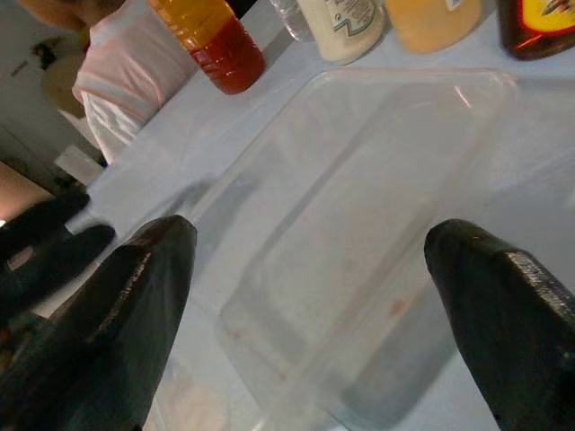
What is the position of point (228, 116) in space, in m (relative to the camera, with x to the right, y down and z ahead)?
(-0.064, -0.107, 0.406)

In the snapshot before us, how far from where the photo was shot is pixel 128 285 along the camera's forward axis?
64 millimetres

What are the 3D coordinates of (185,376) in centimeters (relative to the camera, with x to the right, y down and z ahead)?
(-5.7, 9.5, 20.8)

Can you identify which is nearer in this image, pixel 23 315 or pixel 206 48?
pixel 23 315

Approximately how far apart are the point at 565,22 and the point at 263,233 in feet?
0.661

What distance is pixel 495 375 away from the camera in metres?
0.073

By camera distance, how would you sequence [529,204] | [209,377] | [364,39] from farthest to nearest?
[364,39], [209,377], [529,204]

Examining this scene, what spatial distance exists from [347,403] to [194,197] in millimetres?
231

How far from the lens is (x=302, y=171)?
25.6cm

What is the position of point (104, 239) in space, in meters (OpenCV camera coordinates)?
(-0.112, 0.017, 0.224)

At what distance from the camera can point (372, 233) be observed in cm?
19.0

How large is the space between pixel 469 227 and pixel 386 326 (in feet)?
0.268

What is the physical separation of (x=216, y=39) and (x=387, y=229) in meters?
0.287

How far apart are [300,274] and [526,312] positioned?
146mm

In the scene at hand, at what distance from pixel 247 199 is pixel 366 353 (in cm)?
15.2

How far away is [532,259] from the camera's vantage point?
7.1 centimetres

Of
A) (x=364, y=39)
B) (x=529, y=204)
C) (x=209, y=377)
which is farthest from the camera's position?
(x=364, y=39)

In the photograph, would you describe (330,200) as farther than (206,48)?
No

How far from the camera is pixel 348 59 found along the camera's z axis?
0.307 meters

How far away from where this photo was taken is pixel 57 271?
19.8 centimetres

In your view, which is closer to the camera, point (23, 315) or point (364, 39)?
point (23, 315)

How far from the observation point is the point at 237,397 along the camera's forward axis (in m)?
0.179

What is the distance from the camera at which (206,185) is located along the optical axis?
1.082 feet
